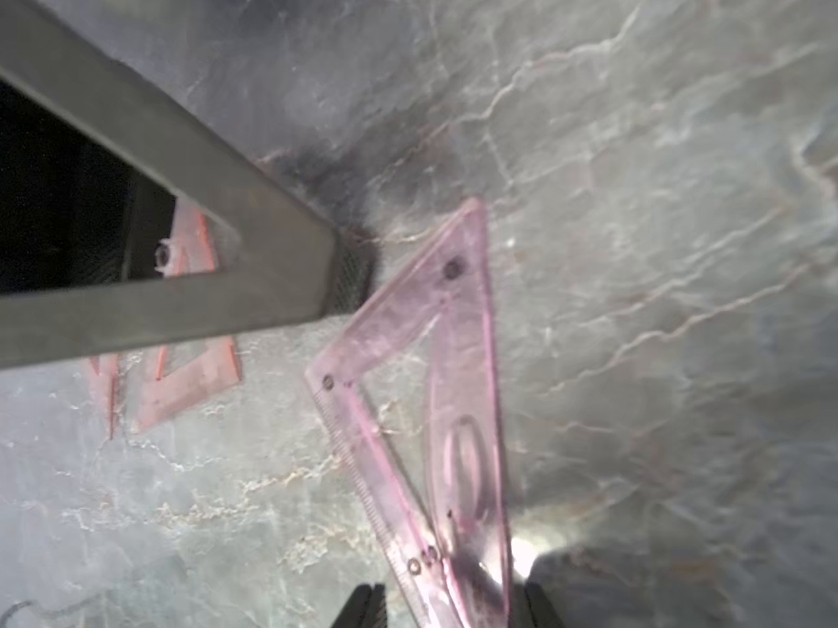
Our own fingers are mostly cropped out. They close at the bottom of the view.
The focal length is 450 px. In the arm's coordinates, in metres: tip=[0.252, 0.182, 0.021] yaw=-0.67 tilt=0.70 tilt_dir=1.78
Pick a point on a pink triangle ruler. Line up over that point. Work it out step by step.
Pink triangle ruler: pixel (441, 538)
Where the gripper would land: (471, 590)
Gap right in the image ≈ -0.008 m
Gap up in the image ≈ 0.010 m
Image right, in the arm's axes = (cos(yaw), sin(yaw)) = (cos(-0.67), sin(-0.67)) = (0.784, -0.621)
Image up, in the arm's axes = (-sin(yaw), cos(yaw)) = (0.621, 0.784)
Move = gap right × image right + gap up × image up = -0.008 × (0.784, -0.621) + 0.010 × (0.621, 0.784) = (0.000, 0.013) m
New position = tip + move = (0.252, 0.182) + (0.000, 0.013) = (0.252, 0.195) m
Distance to move = √(0.000² + 0.013²) = 0.013 m
Lined up to begin with (within 0.02 m)? 0.013 < 0.02, so yes
